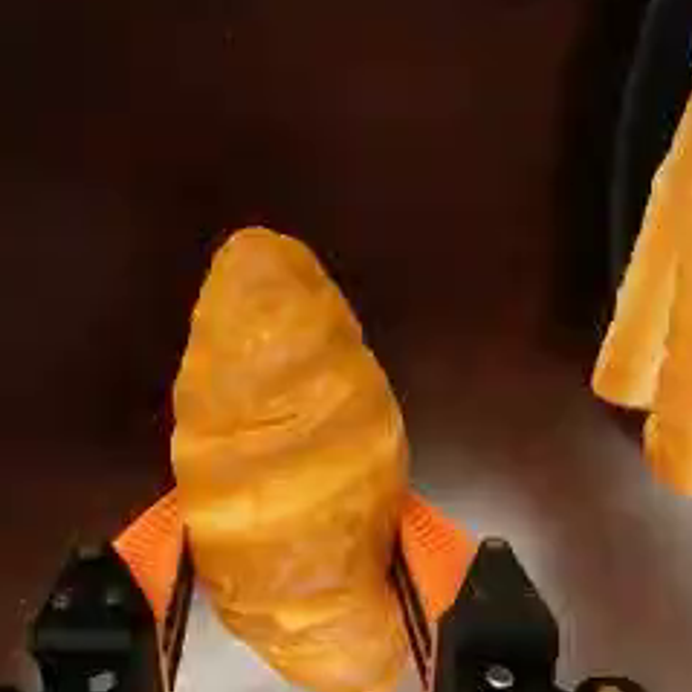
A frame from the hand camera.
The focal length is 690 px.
| the croissant at (x=290, y=461) overall length (cm) | 11.0 |
| depth at the croissant at (x=290, y=461) (cm) | 16.2 |
| the croissant at (x=290, y=461)_width (cm) | 5.6 |
